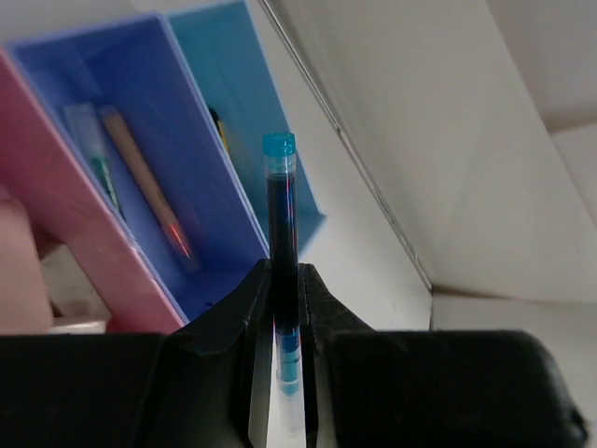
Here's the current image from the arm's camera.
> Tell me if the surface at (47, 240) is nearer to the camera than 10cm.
No.
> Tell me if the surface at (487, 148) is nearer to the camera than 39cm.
No.
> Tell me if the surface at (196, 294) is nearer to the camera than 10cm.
No.
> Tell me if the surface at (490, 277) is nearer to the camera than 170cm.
Yes.
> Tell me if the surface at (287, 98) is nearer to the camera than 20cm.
No.
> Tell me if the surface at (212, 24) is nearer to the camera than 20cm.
No.
